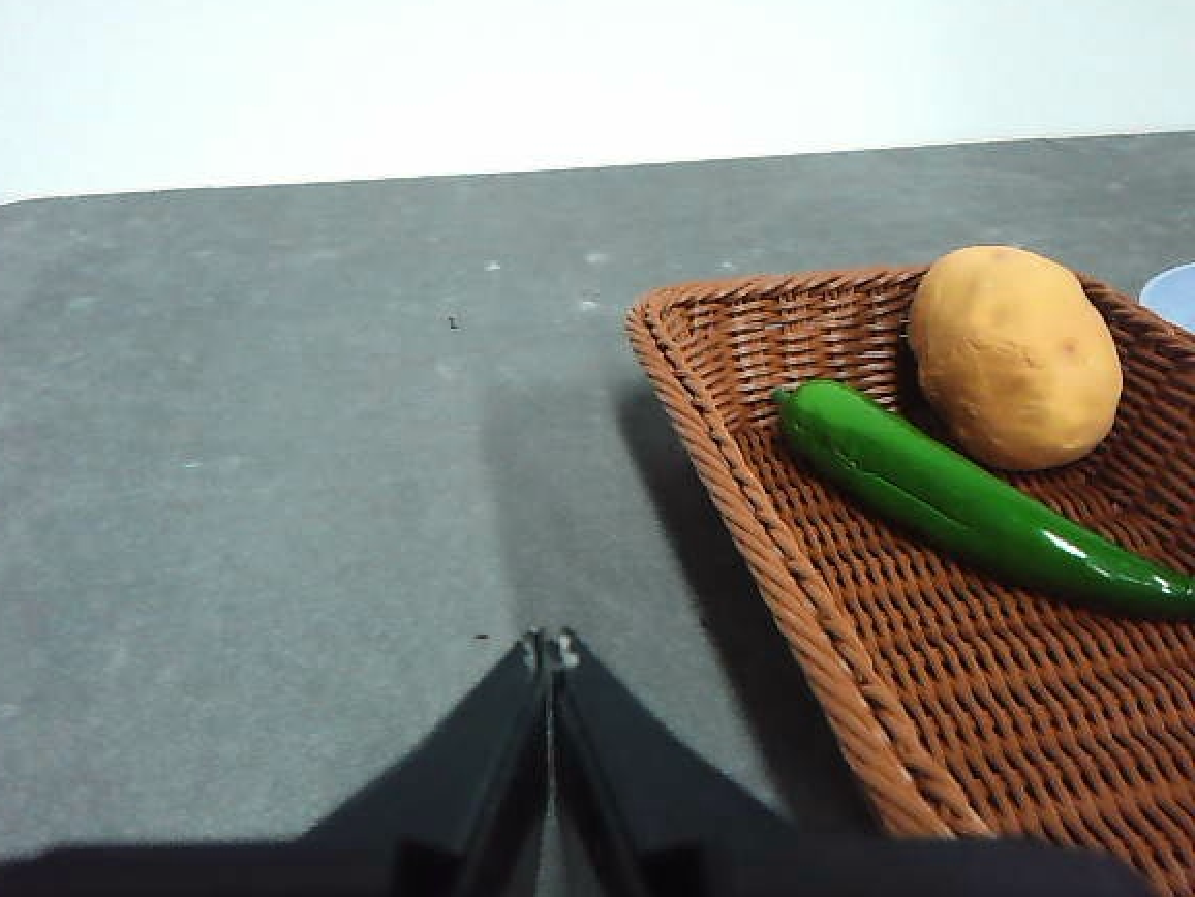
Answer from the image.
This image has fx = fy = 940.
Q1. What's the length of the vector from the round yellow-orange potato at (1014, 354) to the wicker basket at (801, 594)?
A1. Around 17 centimetres

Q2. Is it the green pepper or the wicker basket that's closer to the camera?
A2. The wicker basket

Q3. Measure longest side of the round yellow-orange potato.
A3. Around 9 centimetres

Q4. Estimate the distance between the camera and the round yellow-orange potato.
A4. Around 33 centimetres

